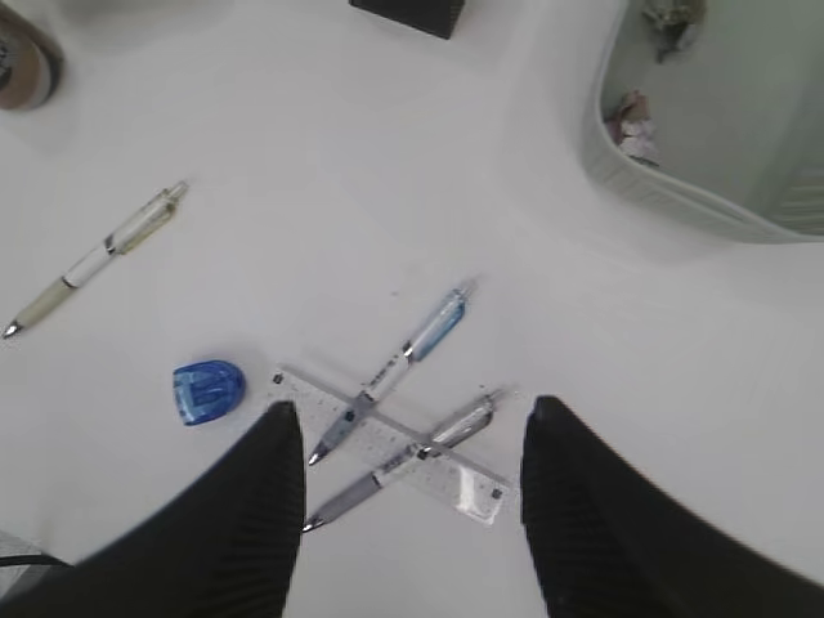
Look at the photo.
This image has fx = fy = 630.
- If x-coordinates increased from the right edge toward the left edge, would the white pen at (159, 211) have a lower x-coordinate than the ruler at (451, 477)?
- No
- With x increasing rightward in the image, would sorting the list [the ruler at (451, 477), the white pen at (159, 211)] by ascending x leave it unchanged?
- No
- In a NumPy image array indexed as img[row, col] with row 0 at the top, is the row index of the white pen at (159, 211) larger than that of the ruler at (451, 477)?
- No
